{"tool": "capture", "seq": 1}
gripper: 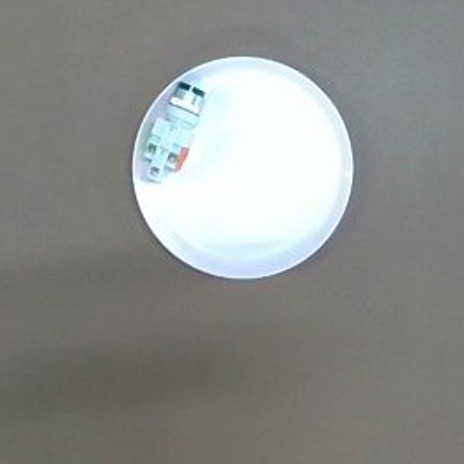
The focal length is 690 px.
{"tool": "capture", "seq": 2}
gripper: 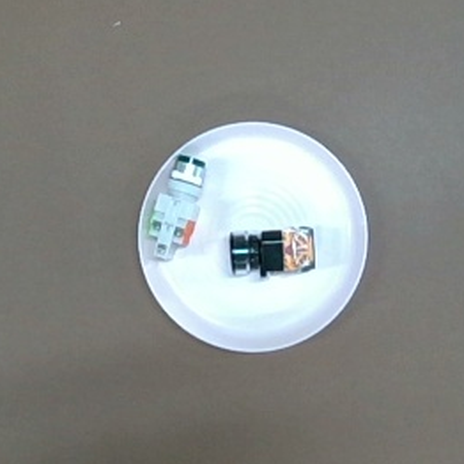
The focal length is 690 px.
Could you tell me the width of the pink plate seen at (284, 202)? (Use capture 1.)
18.5 cm
